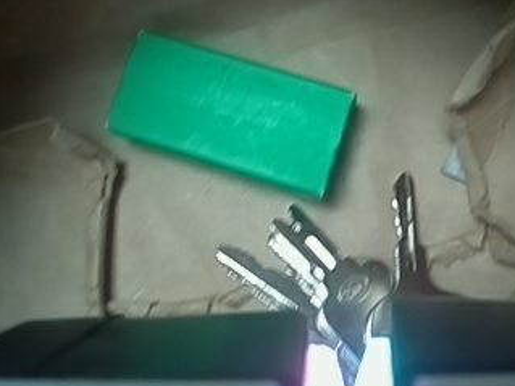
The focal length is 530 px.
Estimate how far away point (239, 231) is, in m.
0.145
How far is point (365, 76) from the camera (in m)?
0.152
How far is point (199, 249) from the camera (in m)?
0.144
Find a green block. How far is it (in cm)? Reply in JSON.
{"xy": [255, 120], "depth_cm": 13.7}
